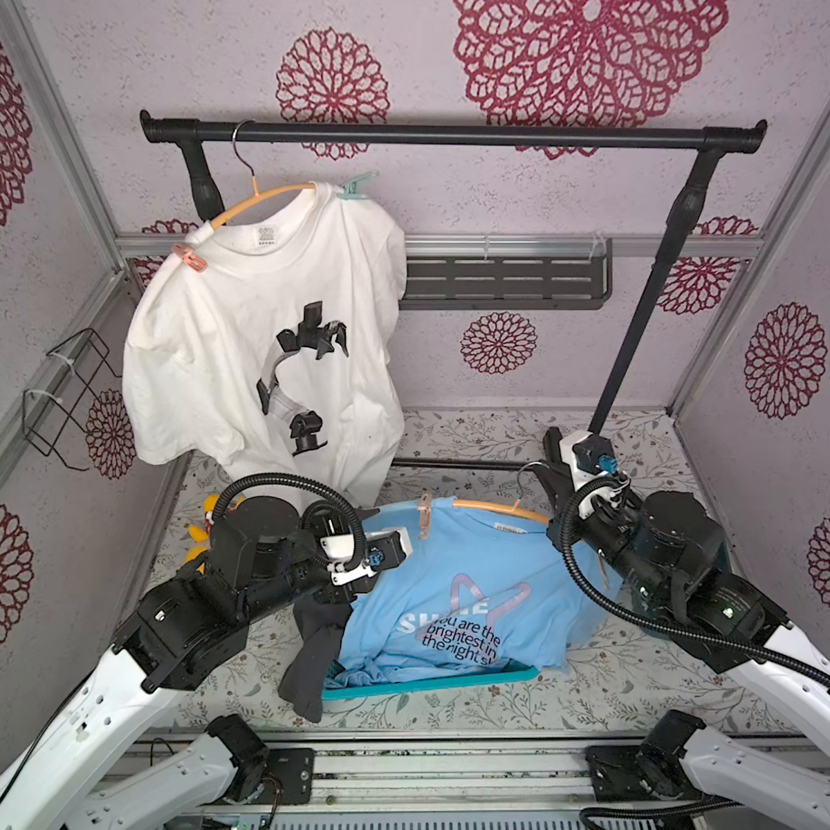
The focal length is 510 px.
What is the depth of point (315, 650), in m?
0.771
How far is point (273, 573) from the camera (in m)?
0.466
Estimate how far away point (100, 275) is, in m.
0.939
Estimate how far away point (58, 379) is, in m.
0.770
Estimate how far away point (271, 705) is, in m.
0.820
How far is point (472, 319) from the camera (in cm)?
110.1
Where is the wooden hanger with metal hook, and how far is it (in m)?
(258, 196), 0.612 m
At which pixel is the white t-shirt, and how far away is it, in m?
(199, 346), 0.656 m
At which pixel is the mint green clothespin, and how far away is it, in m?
(351, 192), 0.684 m
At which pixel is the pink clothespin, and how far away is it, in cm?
(196, 261), 58.1 cm
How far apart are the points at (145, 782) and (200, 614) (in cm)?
26.3
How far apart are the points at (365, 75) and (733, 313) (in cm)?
82.1
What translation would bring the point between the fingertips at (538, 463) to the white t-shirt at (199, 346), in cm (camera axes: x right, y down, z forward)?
-43.1, -15.0, 0.5
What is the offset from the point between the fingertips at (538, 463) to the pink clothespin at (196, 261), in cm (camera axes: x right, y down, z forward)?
-40.3, -22.9, -7.0
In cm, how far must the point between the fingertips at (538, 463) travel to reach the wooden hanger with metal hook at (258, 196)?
46.9
